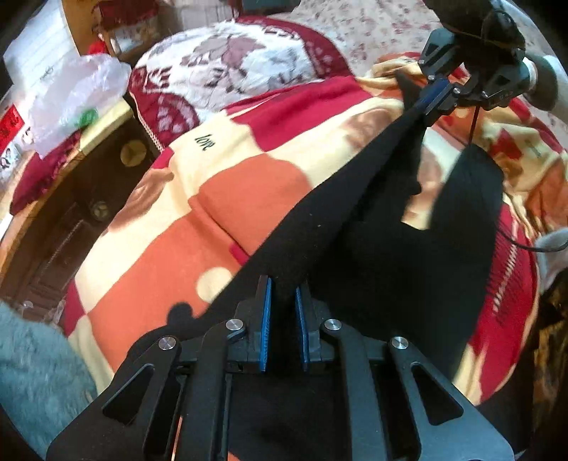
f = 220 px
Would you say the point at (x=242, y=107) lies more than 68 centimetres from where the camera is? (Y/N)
N
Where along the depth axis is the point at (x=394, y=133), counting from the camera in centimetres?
It's about 15.3 centimetres away.
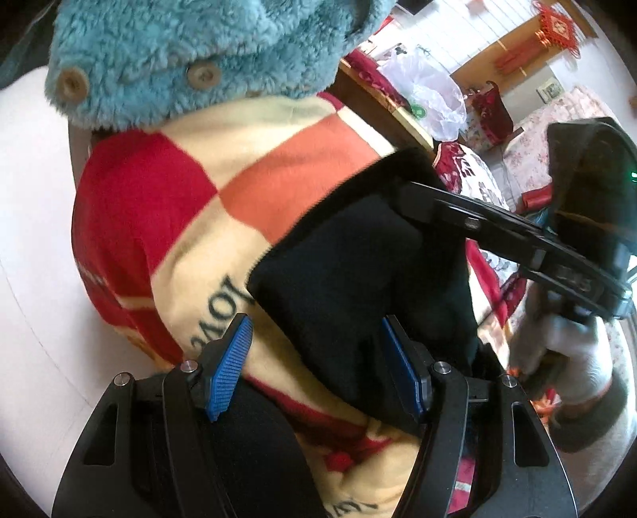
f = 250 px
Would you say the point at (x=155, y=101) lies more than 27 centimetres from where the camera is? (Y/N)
N
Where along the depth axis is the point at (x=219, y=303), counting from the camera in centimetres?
It's about 12.7 centimetres away.
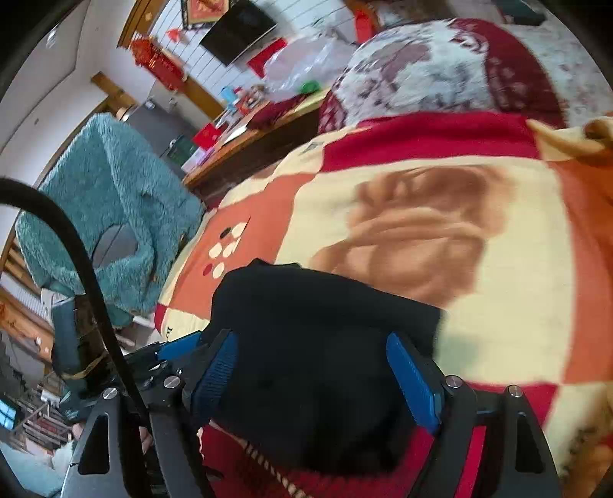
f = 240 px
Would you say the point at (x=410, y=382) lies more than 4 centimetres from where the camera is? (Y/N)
Y
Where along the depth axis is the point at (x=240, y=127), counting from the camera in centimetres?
It's about 116.1 centimetres away.
